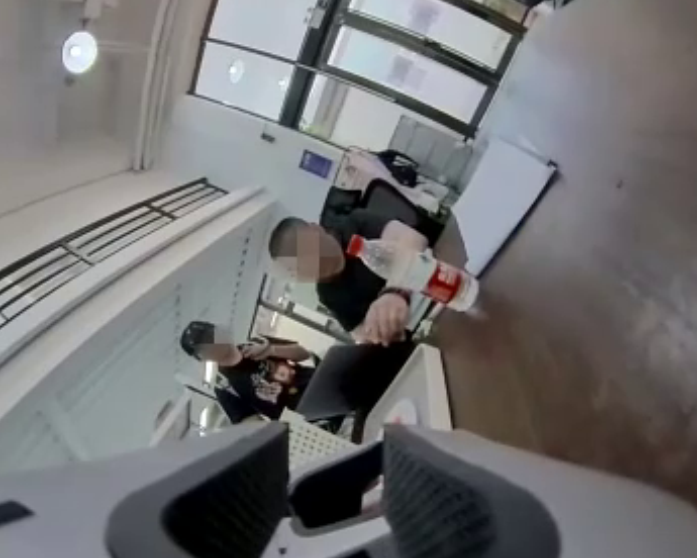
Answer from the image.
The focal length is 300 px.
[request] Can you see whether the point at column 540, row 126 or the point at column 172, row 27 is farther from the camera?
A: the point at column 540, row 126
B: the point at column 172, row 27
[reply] B
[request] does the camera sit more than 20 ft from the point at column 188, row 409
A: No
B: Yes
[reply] A
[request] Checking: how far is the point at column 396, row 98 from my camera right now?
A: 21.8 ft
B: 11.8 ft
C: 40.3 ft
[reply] B
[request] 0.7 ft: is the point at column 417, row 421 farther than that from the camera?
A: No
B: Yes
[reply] B
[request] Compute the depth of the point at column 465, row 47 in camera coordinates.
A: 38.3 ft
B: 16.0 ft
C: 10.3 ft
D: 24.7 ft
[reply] C
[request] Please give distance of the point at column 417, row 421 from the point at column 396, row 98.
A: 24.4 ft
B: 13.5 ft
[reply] B
